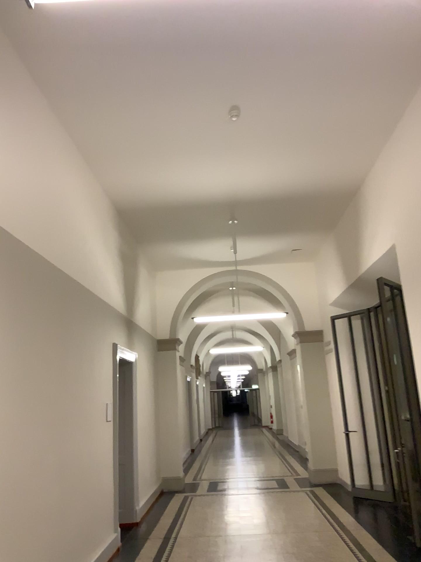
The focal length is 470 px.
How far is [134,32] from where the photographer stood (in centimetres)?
363

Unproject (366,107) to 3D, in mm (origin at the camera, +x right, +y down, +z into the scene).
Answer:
(1602, -1710, 4773)

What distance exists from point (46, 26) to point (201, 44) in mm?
1200

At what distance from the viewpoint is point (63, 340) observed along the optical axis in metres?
4.36

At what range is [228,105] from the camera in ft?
15.1

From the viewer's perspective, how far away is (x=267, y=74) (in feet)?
13.8

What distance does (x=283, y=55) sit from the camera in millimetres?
3955

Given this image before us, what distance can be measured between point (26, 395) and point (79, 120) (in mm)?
2735

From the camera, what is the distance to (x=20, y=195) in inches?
142

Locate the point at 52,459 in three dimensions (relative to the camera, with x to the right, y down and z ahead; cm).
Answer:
(-132, 154, 391)

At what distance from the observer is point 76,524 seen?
438cm

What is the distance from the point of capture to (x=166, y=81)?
420cm

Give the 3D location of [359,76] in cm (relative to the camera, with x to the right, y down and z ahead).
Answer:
(138, -182, 430)

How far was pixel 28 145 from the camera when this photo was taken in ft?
12.5

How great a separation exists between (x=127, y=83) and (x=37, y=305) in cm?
211
